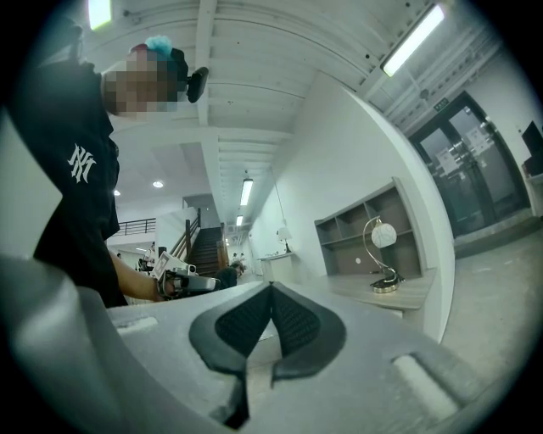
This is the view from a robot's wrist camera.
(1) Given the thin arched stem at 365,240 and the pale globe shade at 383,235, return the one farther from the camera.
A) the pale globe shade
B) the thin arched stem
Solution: B)
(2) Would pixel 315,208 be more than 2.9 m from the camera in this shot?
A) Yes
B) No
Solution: B)
